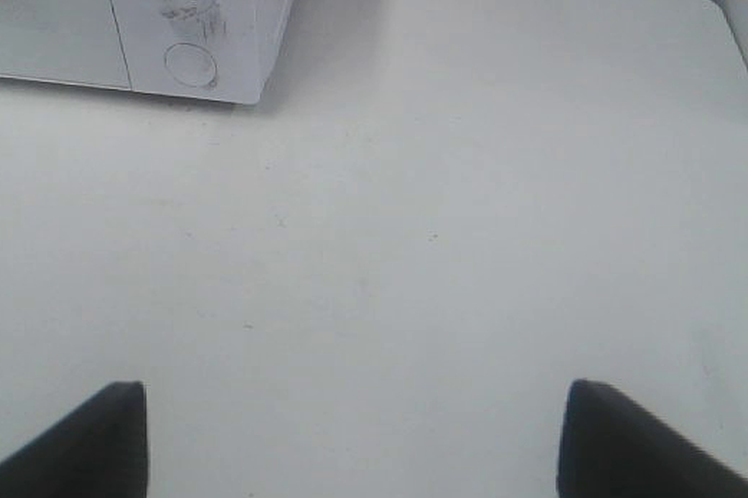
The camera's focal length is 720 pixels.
- where is the round button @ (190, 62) relative to the camera? answer as x, y, z in cm, using x right, y down, z forward.
= [-11.4, -12.6, 49.3]
